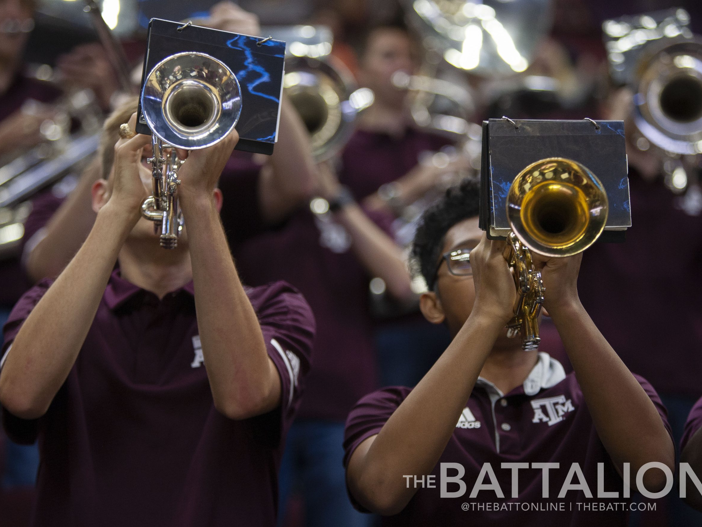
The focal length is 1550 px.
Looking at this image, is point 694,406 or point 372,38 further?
point 372,38

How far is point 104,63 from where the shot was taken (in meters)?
8.20

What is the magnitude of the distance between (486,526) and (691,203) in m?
3.01

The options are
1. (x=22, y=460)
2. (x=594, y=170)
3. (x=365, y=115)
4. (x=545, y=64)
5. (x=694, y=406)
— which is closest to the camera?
(x=594, y=170)

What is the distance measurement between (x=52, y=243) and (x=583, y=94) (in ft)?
18.5

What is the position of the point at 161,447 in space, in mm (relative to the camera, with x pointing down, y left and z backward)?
(435, 450, -3669)

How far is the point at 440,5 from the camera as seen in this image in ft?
29.3

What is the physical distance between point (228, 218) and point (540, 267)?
282 centimetres

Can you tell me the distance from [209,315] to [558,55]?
8929 millimetres

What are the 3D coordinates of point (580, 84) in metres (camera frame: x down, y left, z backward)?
(-1.30, -1.66, -11.27)

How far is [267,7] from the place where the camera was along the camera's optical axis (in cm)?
1440

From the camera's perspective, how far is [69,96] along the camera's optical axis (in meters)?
7.95

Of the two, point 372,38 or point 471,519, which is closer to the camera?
point 471,519

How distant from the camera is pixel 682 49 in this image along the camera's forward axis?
20.6 ft

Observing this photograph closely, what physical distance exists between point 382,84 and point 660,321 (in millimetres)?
3059

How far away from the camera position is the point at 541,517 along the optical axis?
11.5 ft

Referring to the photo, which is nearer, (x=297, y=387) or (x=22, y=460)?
(x=297, y=387)

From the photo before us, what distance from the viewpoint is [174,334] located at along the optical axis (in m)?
3.94

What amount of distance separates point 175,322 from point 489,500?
97 cm

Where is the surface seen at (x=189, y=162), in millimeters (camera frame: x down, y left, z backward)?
(-224, 359, -3446)

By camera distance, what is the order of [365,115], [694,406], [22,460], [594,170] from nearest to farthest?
[594,170] → [694,406] → [22,460] → [365,115]

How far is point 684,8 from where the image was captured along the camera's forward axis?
10640mm

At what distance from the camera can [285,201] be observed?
19.7 ft
